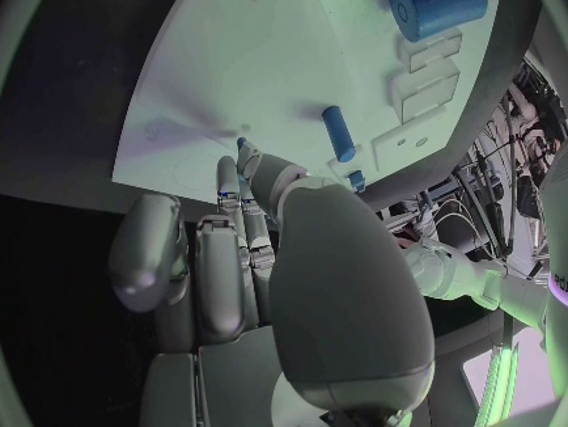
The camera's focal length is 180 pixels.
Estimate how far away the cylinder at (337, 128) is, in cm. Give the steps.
Actual size ≈ 4.1 cm
Edges: (330, 108), (348, 160)
Size in pixels = √((348 − 330)² + (160 − 108)²) = 55 px
Distance = focal length × actual size / size in pixels = 180 × 4.1 / 55 = 13.4 cm
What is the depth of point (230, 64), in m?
0.094
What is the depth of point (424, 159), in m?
0.313
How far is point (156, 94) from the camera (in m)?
0.089
